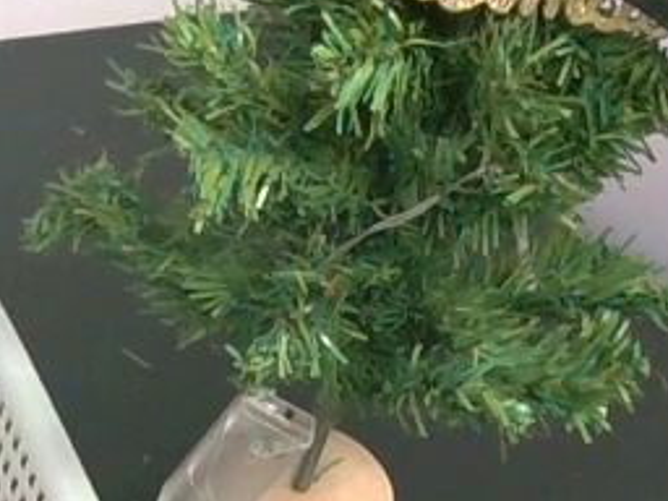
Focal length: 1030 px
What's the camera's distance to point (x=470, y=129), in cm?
32.8 cm
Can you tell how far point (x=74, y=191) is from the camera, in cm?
38.1 cm
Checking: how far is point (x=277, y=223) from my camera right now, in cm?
37.0 cm
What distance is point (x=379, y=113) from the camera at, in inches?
12.6 in
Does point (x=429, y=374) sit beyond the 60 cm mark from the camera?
No
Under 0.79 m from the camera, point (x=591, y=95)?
Yes
